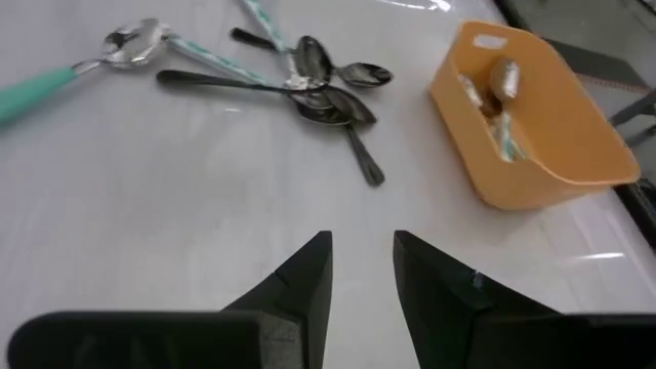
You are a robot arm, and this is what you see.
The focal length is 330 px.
> Tell me how to nudge the arm so it's aiming right at the thin black spoon at (365, 76). I need it in centimeters. Reply in plain English.
Just 2.6 cm to the right and 4.1 cm up.
> With depth held fixed, what translation aligns the gripper with the teal handle at (22, 95) in centimeters? Reply in plain English.
Go 21.0 cm to the left and 3.6 cm up.
> If we only count the gripper's forward direction, how far is the teal handle at (22, 95) from the fingertips in centimeters? Reply in plain English.
About 12.3 cm.
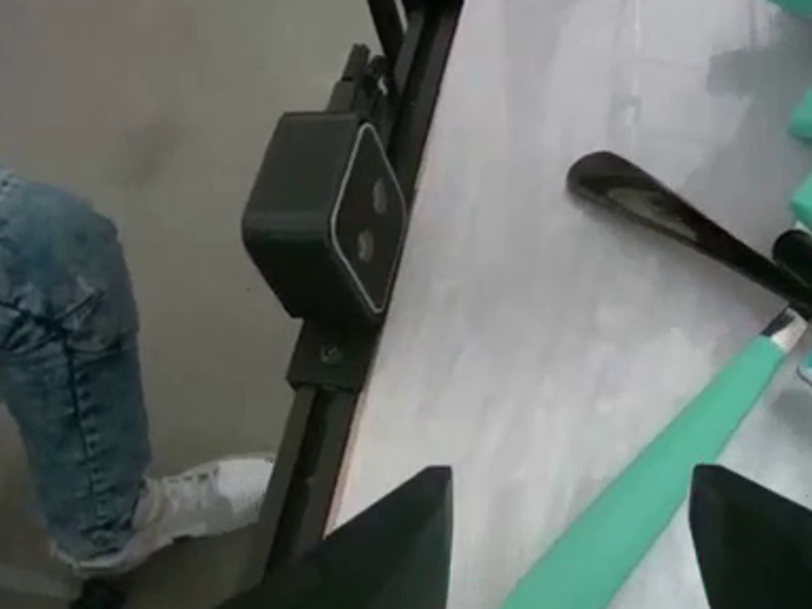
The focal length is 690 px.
> If we only count the gripper's forward direction, how far is the thick teal-green handle at (559, 599) from the fingertips in centimeters? Reply in plain English.
About 3.7 cm.
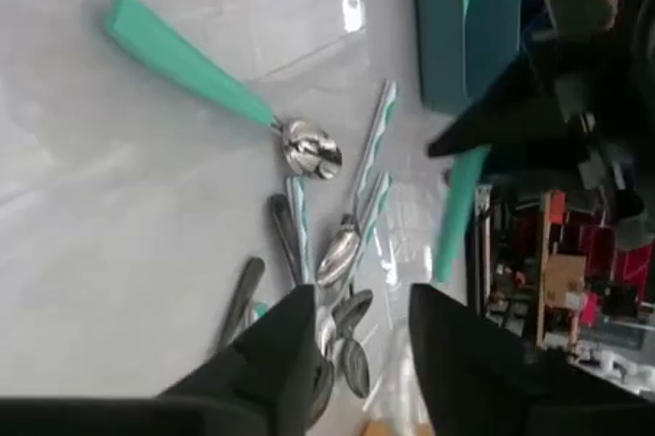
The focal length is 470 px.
> If we only count the gripper's forward direction, how far is the plain green handle at (144, 35) from the fingertips in centimeters? Reply in plain English.
About 10.8 cm.
